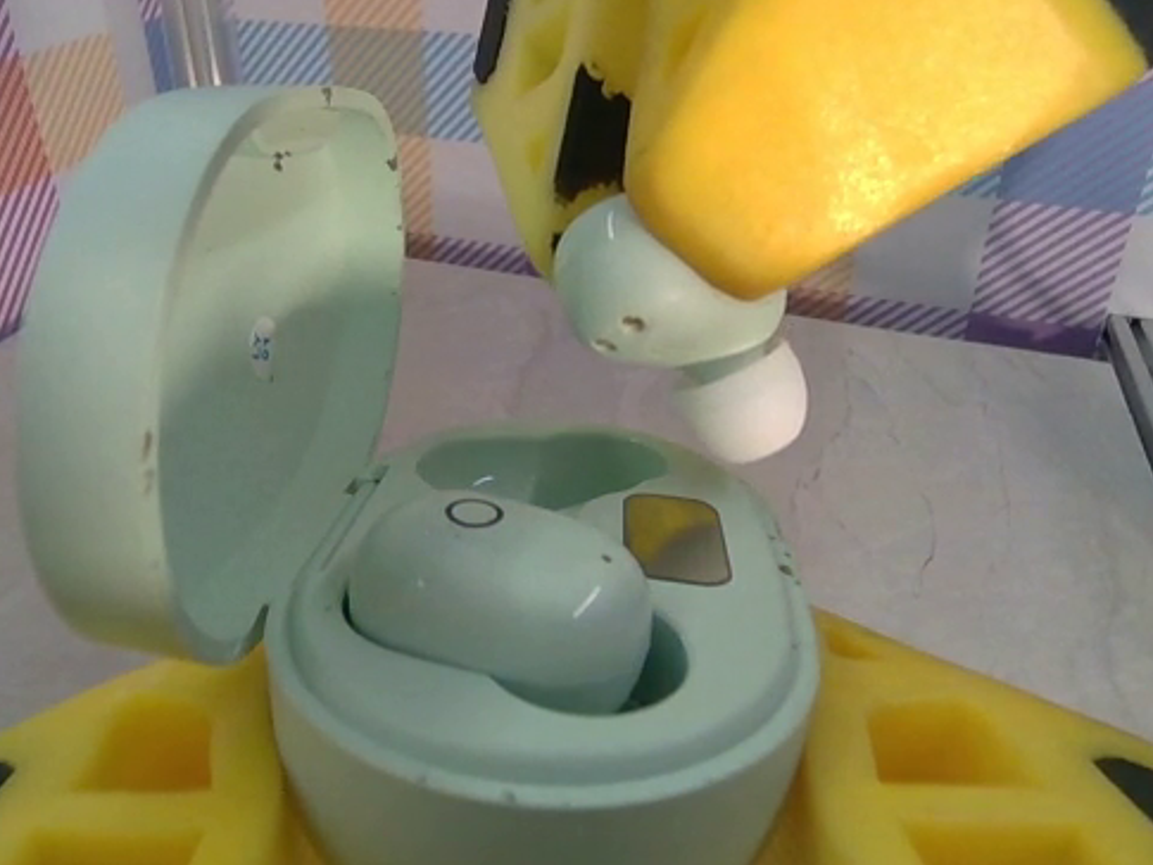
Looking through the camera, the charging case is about 7 centimetres away.
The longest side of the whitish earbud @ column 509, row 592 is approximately 2 centimetres.
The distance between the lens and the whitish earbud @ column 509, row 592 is 6 centimetres.
